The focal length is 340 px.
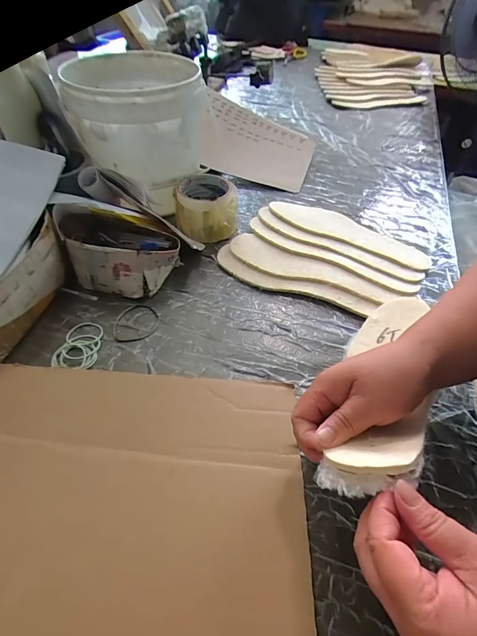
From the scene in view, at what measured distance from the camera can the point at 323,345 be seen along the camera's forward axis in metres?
0.423

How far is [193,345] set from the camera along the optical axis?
0.420 meters

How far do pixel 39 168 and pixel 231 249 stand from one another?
275mm

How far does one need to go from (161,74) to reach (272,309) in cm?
43.3

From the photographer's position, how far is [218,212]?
20.53 inches

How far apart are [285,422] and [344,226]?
14.34 inches

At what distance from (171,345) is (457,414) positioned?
332mm

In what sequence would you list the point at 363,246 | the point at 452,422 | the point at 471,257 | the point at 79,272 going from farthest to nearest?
the point at 471,257 > the point at 363,246 > the point at 79,272 > the point at 452,422

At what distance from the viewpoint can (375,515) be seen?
0.208m

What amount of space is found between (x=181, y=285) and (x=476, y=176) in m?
2.396

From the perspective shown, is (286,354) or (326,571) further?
(286,354)

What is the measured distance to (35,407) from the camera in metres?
0.343

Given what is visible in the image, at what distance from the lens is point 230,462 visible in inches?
12.61

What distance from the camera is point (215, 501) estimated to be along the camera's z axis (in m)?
0.298

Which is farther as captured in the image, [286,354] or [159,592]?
[286,354]

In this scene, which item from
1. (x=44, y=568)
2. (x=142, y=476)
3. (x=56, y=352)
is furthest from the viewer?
(x=56, y=352)

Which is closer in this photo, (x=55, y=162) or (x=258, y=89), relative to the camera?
(x=55, y=162)

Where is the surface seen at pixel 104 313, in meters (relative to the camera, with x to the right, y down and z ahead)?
(-0.178, -0.006, 0.447)

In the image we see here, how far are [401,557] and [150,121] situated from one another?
52.5 centimetres

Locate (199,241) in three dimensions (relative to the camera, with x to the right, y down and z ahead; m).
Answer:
(-0.064, -0.126, 0.549)

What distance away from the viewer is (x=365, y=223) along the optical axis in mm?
598

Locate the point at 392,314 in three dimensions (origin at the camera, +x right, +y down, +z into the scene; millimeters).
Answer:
(189, -4, 412)

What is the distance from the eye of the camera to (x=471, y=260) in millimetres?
1583
